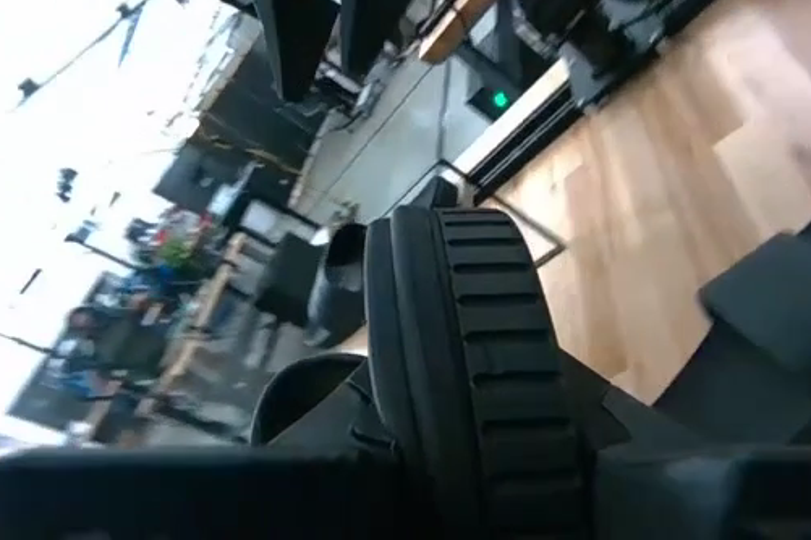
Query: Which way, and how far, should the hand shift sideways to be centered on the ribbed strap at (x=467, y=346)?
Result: left 0.4 cm
